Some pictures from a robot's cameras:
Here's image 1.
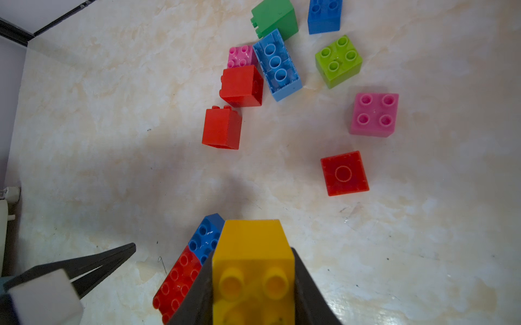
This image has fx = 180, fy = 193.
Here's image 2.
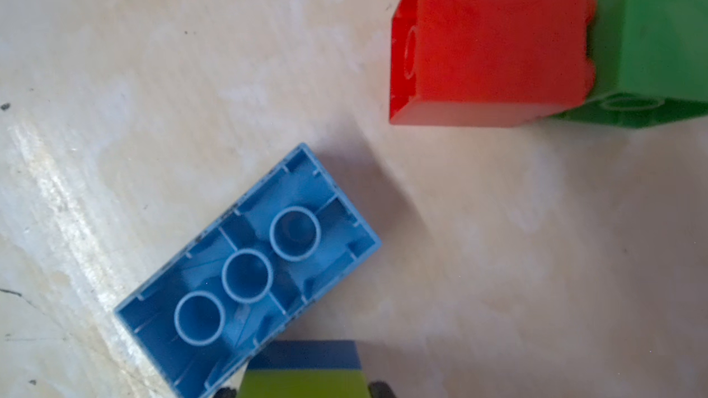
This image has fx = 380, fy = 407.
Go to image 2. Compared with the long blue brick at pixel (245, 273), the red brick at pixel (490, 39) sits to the right in the photo.
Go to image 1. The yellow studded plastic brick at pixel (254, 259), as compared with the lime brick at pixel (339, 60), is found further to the left in the image.
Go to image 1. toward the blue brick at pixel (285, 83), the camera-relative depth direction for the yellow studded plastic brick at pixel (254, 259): farther
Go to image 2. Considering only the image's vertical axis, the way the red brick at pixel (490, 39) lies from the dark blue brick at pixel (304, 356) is up.
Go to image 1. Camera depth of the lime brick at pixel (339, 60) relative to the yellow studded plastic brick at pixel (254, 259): farther.
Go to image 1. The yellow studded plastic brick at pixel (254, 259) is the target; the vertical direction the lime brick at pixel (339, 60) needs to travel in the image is down.
